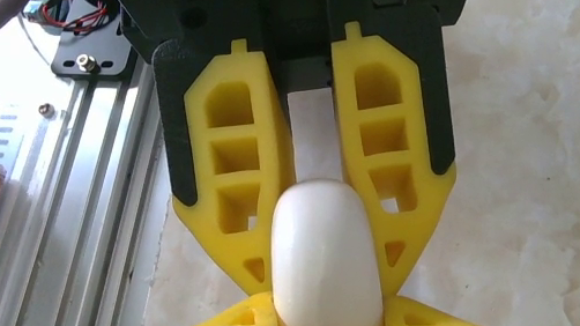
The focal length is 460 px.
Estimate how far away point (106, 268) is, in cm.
31.7
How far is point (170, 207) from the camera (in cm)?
32.3
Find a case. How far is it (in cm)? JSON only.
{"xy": [321, 297], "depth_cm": 7.8}
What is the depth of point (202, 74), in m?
0.103
